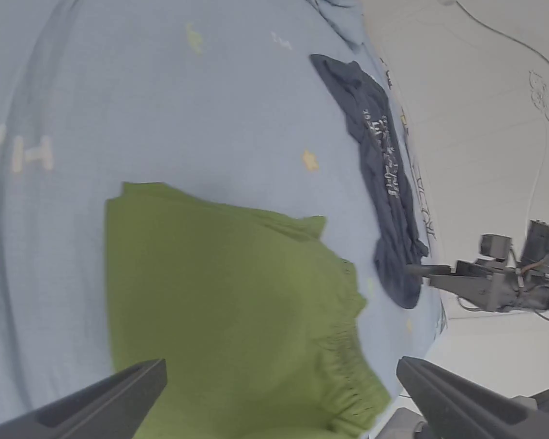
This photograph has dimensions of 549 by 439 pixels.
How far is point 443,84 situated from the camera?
79.9cm

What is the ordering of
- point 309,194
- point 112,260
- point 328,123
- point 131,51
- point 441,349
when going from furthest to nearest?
point 441,349 → point 328,123 → point 309,194 → point 131,51 → point 112,260

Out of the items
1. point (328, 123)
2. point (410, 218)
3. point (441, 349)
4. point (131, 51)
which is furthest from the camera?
point (441, 349)

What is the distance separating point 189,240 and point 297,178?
8.06 inches

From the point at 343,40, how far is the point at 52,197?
2.909 ft

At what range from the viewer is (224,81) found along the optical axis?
28.3 cm

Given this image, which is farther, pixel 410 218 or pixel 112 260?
pixel 410 218

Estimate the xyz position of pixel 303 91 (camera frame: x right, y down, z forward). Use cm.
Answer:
(5.0, -22.5, 41.5)

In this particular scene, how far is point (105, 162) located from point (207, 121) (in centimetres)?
11.6

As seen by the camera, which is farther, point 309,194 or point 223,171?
point 309,194

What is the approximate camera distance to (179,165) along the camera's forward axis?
0.712 feet

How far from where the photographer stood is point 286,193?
0.312 metres

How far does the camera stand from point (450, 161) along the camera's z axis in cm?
78.3

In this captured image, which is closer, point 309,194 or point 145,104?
point 145,104

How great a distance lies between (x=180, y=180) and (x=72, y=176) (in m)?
0.089

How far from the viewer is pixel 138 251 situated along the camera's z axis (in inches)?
5.83

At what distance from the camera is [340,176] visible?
1.402ft

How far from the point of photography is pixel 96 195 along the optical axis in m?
0.161

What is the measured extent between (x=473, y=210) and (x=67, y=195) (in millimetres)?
1002

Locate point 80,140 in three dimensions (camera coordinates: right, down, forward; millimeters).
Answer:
(-147, -63, 159)

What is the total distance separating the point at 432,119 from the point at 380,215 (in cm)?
64.3

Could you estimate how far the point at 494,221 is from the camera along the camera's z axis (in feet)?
2.158

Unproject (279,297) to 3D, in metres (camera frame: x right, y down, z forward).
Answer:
(0.004, 0.066, 0.203)
